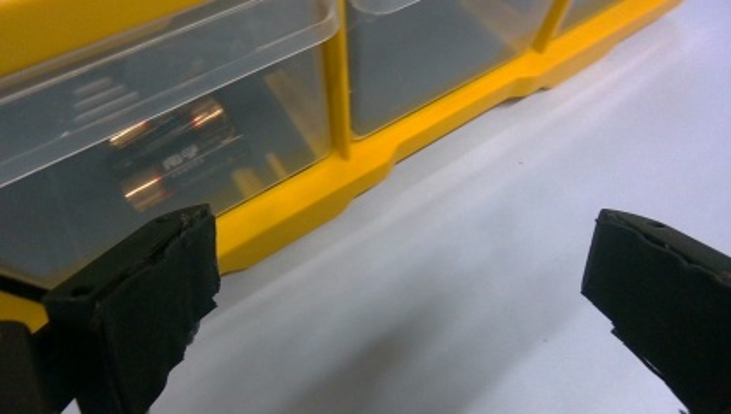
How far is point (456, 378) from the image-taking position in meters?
0.142

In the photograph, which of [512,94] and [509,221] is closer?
[509,221]

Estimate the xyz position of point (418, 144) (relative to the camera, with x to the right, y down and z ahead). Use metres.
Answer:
(0.025, -0.030, 0.176)

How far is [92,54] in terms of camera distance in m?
0.072

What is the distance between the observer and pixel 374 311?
15.3cm

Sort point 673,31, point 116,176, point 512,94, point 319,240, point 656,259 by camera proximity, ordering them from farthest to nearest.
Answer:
point 673,31 → point 512,94 → point 319,240 → point 116,176 → point 656,259

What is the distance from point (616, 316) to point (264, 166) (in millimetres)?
115

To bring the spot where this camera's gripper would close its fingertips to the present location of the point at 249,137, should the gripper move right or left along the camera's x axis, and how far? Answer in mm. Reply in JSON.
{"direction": "left", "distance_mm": 47}

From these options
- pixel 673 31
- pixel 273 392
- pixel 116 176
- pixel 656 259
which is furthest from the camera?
pixel 673 31

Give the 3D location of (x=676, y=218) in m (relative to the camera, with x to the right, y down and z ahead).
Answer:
(0.148, 0.005, 0.176)

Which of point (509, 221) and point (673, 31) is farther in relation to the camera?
point (673, 31)

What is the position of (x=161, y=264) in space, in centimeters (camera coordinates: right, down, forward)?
(-3.7, 1.0, 6.7)

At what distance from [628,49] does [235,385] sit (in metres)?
0.286

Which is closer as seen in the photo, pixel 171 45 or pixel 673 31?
pixel 171 45

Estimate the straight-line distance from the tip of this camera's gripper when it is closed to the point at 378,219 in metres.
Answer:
0.060

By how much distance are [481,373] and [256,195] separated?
0.112 meters

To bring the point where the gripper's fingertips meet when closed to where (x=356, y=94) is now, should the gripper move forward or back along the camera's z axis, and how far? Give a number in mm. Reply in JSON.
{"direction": "forward", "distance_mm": 20}

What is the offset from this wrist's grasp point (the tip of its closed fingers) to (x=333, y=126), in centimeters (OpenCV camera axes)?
(-2.2, -3.8, 3.0)

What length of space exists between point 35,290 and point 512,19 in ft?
0.653

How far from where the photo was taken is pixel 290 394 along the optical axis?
0.455ft

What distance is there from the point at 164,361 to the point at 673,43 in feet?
1.032

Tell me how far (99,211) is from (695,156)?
0.875 ft

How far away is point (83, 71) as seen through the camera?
0.238 feet

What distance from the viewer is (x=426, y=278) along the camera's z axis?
0.526 feet

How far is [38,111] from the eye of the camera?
0.072 meters

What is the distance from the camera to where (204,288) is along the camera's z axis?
8.0 centimetres

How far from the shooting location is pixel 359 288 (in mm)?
158
